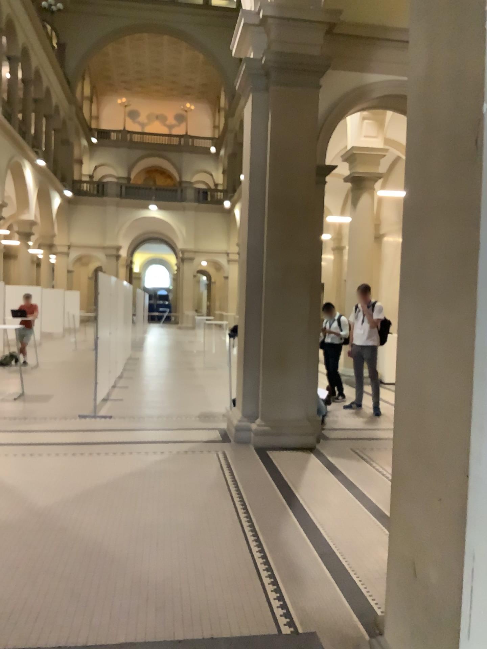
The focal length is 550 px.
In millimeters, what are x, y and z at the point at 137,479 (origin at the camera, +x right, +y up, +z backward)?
(-909, -1393, -4703)

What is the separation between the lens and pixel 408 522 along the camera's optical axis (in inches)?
76.1

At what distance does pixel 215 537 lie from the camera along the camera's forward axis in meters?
3.58

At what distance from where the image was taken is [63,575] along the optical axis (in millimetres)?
3029

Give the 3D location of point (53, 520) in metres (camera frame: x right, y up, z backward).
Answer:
(-1.31, -1.40, -3.77)

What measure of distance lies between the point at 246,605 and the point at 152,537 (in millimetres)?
990

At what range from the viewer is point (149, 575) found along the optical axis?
120 inches

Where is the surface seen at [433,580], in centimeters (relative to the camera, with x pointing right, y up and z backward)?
(61, -84, -174)

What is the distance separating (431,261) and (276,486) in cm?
327

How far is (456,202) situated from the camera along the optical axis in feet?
5.48

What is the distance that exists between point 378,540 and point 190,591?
1.38 metres

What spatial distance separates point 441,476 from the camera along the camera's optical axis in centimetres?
170

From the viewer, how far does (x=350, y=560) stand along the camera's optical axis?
130 inches

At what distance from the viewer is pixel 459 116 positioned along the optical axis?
1.65 m

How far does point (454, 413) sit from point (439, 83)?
1064 millimetres

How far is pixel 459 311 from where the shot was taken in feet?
5.48
